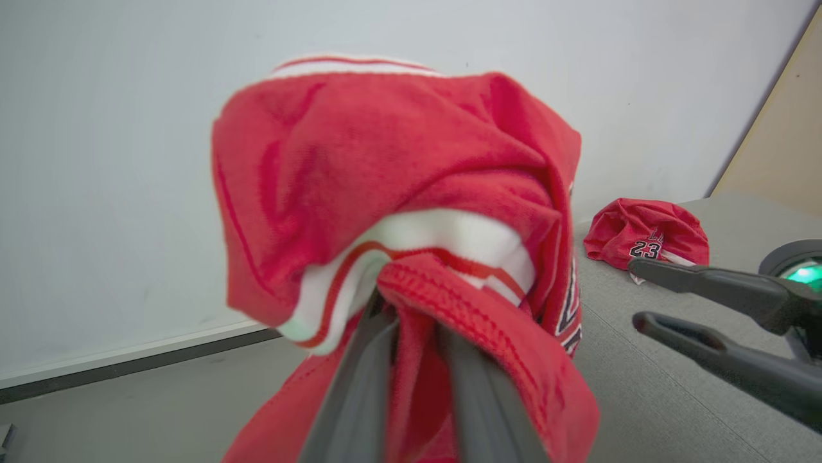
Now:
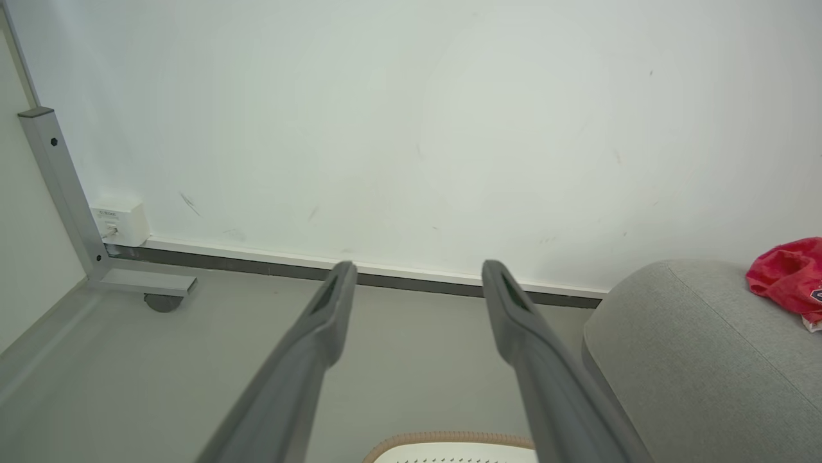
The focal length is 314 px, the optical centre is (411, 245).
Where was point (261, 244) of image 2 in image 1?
[90, 348]
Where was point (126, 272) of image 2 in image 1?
out of view
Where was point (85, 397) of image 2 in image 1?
out of view
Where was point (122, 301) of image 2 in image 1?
out of view
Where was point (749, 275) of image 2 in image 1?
[586, 241]
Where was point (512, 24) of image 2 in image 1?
[306, 39]
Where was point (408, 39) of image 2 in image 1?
[183, 75]
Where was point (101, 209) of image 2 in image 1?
out of view
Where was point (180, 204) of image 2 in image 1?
out of view
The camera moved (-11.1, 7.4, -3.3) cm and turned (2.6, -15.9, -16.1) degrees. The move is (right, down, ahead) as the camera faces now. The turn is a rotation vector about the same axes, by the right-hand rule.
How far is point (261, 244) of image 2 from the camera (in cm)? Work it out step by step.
Match in image 1: (90, 348)
Lens distortion: too large to triangulate
Depth by eye ≈ 73.9 cm
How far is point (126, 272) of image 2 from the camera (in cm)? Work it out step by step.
Match in image 1: out of view, so can't triangulate
Depth by eye ≈ 60.2 cm
